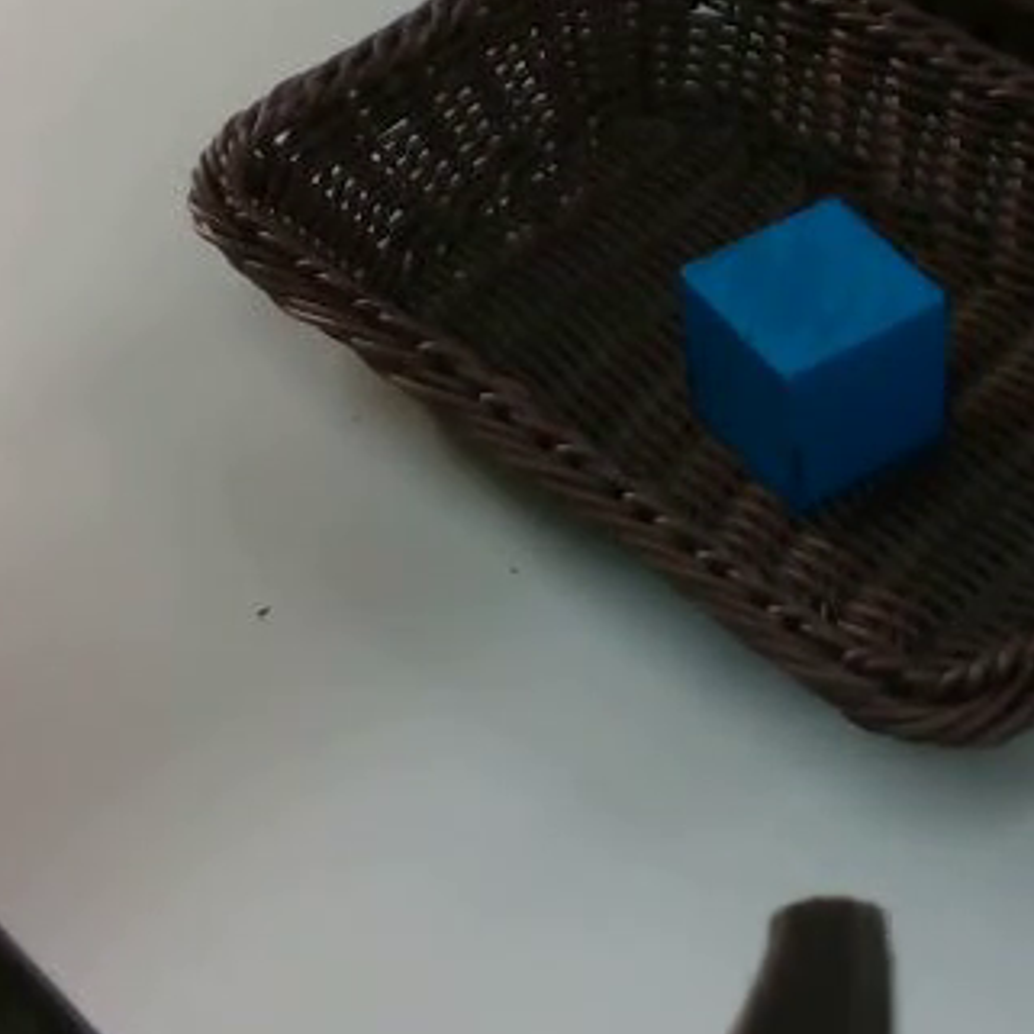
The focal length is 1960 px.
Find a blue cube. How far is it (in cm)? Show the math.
Location: (816, 352)
Edges: (756, 234), (884, 472)
Apparent size = √((884 - 756)² + (472 - 234)²) = 270 px
True size ≈ 7.0 cm
Distance = focal length × true size / apparent size = 1960 × 7.0 / 270 = 50.8 cm
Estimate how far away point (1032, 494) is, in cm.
50.7
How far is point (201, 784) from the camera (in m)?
0.474
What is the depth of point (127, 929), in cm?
44.8
